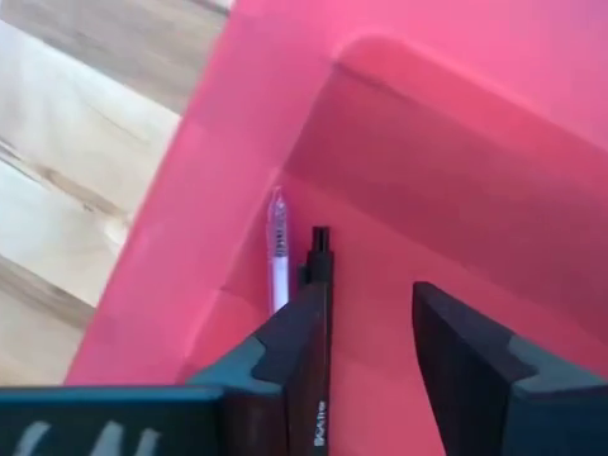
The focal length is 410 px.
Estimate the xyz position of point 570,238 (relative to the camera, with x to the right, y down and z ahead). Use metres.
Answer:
(0.094, 0.004, 0.137)

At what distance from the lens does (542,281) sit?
0.139 m

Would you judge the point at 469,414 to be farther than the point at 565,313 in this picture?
No

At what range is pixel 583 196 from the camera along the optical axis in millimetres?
135

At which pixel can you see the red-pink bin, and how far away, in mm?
(530, 151), 137 mm

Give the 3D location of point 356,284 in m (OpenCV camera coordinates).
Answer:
(0.020, 0.021, 0.154)

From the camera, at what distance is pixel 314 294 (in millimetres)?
96

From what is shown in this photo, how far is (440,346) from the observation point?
8.3cm

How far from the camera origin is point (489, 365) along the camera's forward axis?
0.063 metres

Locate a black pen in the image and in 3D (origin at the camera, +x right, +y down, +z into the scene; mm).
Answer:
(317, 269), at (5, 15, 152)

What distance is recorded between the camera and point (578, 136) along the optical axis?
5.27 inches

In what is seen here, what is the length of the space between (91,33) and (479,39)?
145 millimetres

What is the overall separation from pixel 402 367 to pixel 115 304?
0.118m

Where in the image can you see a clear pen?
(279, 253)

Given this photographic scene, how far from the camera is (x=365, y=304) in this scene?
154 mm

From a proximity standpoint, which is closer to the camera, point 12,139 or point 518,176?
point 518,176

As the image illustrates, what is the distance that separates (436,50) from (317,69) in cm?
4.2

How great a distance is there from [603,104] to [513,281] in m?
0.068

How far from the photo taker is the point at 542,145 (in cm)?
13.6

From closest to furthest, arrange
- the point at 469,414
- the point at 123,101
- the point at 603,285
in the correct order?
the point at 469,414
the point at 603,285
the point at 123,101
